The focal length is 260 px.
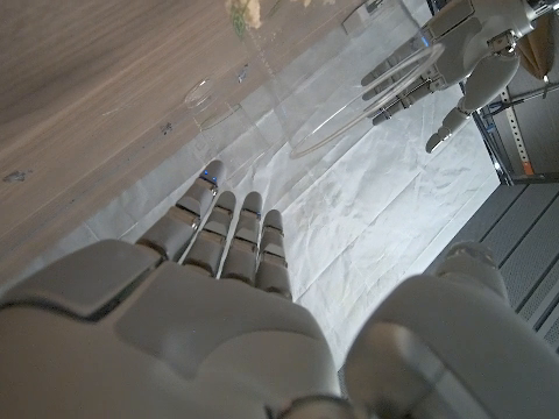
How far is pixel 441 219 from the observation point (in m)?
1.05

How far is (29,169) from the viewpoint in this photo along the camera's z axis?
0.21 meters

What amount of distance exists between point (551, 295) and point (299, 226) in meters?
1.49

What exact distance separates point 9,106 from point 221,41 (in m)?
0.21

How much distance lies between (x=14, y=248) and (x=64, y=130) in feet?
1.06

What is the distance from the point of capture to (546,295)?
1436mm

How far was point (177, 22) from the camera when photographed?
0.20 metres

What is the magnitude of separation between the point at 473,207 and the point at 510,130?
1231 mm

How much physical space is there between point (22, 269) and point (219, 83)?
0.62 meters

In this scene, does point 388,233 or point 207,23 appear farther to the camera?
point 388,233

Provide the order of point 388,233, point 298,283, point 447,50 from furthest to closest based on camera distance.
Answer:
point 388,233 > point 298,283 > point 447,50

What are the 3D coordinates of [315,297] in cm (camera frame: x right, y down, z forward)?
(11.4, 27.1, 86.4)

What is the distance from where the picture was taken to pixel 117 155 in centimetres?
35.6

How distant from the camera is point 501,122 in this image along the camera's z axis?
6.321 ft

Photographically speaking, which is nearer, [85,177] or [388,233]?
[85,177]

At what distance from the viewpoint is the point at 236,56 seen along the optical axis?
377 mm

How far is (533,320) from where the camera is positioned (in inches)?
54.12

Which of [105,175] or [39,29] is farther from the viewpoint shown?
[105,175]

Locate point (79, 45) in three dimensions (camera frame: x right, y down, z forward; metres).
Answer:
(-0.118, -0.089, 0.145)

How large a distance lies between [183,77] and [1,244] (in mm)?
334

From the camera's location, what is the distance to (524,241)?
1.69 meters

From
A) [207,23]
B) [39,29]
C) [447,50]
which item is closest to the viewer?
[39,29]

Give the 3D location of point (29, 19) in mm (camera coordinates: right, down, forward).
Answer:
(-113, -80, 110)
